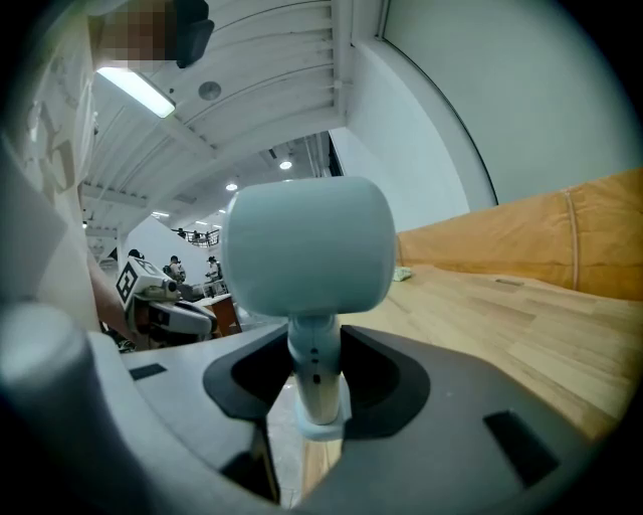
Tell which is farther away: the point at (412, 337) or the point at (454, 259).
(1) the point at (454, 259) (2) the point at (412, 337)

1

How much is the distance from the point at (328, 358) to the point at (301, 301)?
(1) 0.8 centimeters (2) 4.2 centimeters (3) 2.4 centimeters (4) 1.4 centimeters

2

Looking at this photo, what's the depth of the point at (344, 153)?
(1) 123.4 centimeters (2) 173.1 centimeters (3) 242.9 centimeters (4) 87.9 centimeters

3

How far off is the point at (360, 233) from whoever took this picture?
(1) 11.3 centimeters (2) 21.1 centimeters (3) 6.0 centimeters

3

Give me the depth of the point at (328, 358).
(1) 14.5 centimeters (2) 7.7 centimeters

2

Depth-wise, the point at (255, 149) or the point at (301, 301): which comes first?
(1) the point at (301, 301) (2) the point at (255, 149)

1

